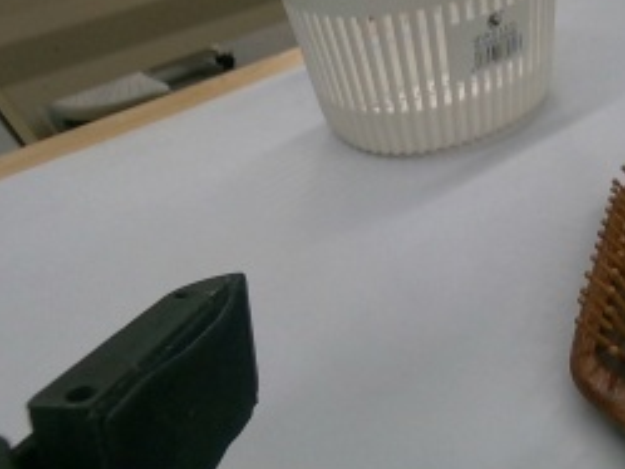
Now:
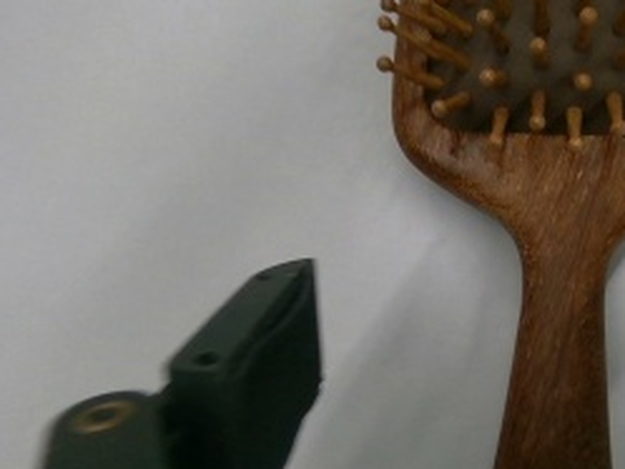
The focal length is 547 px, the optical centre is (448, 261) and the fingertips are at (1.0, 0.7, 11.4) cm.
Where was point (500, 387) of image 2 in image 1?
out of view
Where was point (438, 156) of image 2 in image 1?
[599, 387]
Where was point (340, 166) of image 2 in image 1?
[519, 386]
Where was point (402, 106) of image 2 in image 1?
[580, 351]
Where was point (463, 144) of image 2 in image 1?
[618, 383]
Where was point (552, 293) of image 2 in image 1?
out of view
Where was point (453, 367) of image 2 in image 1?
out of view
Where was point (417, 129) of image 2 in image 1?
[588, 367]
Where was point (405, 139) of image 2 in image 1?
[578, 372]
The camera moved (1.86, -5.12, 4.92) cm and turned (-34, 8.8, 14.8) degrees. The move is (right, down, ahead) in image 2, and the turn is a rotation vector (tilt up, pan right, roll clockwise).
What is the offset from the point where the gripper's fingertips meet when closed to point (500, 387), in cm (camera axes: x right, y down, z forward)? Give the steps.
Match in image 1: out of view, so can't triangulate
Depth by eye ≈ 12.4 cm
Right of the camera = (x - centre x) × depth / focal length = (500 - 448) × 12.4 / 547 = 1.2 cm
Down from the camera = (y - centre y) × depth / focal length = (387 - 261) × 12.4 / 547 = 2.9 cm
From the fingertips = (right, down, depth) - fingertips = (1.2, 2.9, 12.4) - (1.0, 0.7, 11.4) = (0.2, 2.2, 1.0) cm
Between the fingers? no
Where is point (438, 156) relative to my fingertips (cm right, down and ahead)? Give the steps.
Match in image 1: (599, 387)
Lens distortion: small
Without the rotation = (599, 387) rotated by (34, -8.8, -14.8) degrees = (500, 21)
Disparity in y = 21 - 156 = -135 px
Pixels from centre = 21 - 261 = -240 px
Depth = (focal length × move down - pixels from centre × move ahead) / disparity = (547 × (-5.12) - (-240) × 4.92) / (-135) = (-2800.64 - (-1180.8)) / (-135) = -1619.84 / (-135) = 12.0 cm
Right of the camera = (x - centre x) × depth / focal length = (438 - 448) × 12.0 / 547 = -0.2 cm
Down from the camera = (y - centre y) × depth / focal length = (156 - 261) × 12.0 / 547 = -2.3 cm
From the fingertips = (right, down, depth) - fingertips = (-0.2, -2.3, 12.0) - (1.0, 0.7, 11.4) = (-1.2, -3.0, 0.6) cm
Between the fingers? no
